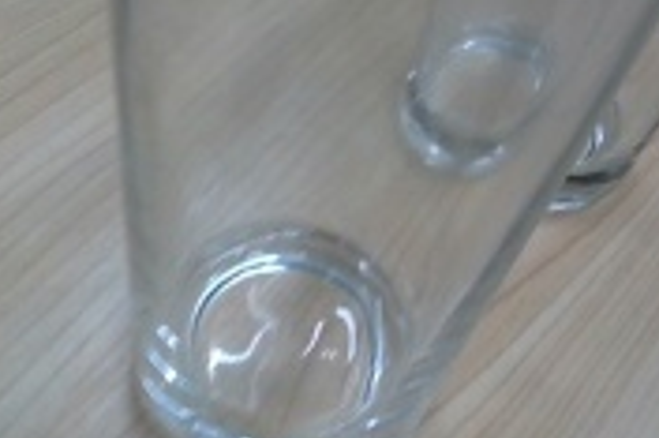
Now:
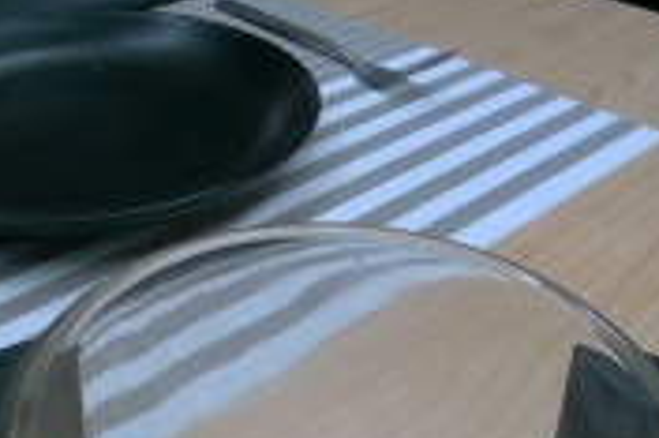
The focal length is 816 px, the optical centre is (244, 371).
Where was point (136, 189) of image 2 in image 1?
out of view
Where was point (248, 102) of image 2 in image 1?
out of view
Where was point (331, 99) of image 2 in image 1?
out of view
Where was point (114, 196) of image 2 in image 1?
out of view
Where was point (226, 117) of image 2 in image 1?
out of view
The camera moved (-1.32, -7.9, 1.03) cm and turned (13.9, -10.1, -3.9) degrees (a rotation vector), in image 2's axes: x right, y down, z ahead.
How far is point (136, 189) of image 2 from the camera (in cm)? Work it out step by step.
Same point in image 1: out of view, so can't triangulate
Depth ≈ 34.0 cm
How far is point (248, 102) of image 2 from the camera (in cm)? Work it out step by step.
Same point in image 1: out of view, so can't triangulate
Depth ≈ 38.0 cm
